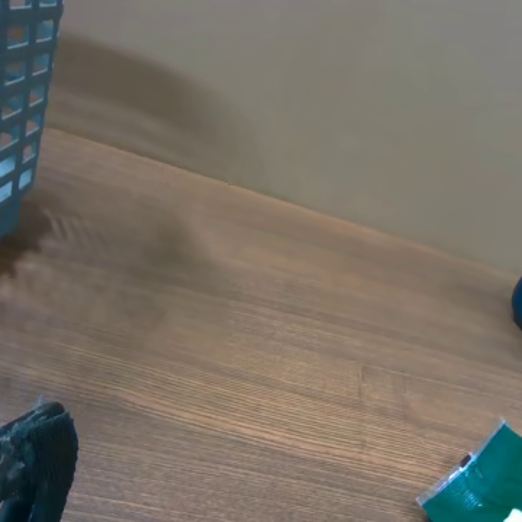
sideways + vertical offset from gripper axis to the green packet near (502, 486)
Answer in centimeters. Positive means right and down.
(12.3, 20.5)
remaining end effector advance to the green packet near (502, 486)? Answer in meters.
0.149
